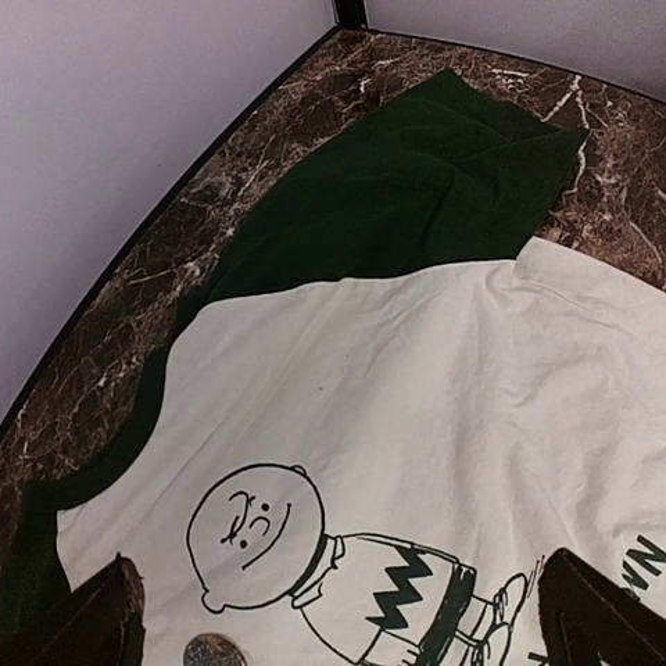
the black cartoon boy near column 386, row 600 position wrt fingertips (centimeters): right: 3, down: 14, forward: 9
